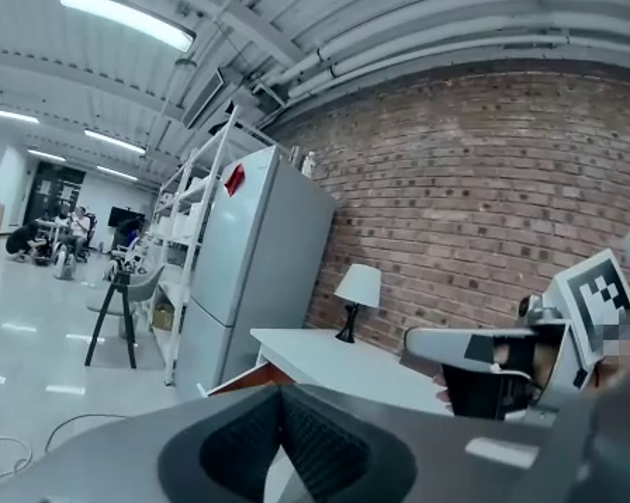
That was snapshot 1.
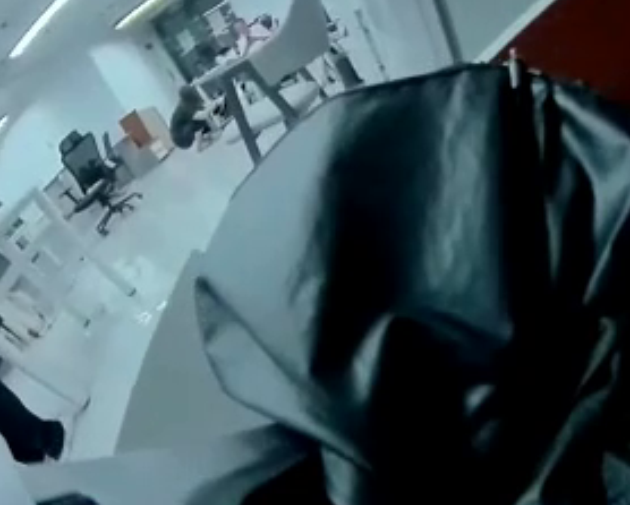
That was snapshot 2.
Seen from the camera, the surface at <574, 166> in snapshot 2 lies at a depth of 6.1 cm.
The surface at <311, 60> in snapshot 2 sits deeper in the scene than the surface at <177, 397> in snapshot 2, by 91.2 cm.
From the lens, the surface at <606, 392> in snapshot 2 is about 5.6 cm away.
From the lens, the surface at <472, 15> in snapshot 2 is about 27.5 cm away.
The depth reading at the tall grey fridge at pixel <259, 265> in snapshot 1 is 93.5 cm.
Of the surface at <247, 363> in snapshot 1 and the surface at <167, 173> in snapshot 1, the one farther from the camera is the surface at <167, 173> in snapshot 1.
